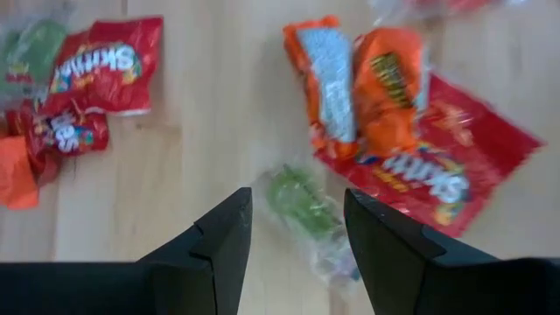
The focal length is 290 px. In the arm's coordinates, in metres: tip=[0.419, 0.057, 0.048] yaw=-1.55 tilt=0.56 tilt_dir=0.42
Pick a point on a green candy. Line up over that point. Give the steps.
Green candy: pixel (301, 203)
Where the gripper would land: (317, 202)
Gap right in the image ≈ -0.008 m
Gap up in the image ≈ -0.001 m
Image right, in the arm's axes = (cos(yaw), sin(yaw)) = (cos(-1.55), sin(-1.55)) = (0.021, -1.000)
Image up, in the arm's axes = (-sin(yaw), cos(yaw)) = (1.000, 0.021)
Move = gap right × image right + gap up × image up = -0.008 × (0.021, -1.000) + (-0.001) × (1.000, 0.021) = (-0.001, 0.008) m
New position = tip + move = (0.419, 0.057) + (-0.001, 0.008) = (0.418, 0.065) m
Length of the move = √((-0.001)² + 0.008²) = 0.008 m
Lined up to begin with (within 0.02 m)? 0.008 < 0.02, so yes
